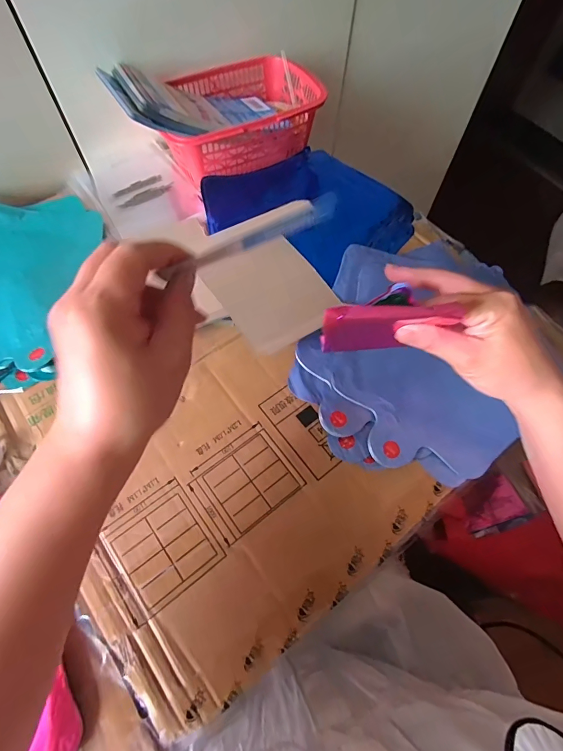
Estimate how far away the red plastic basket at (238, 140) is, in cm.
51.7
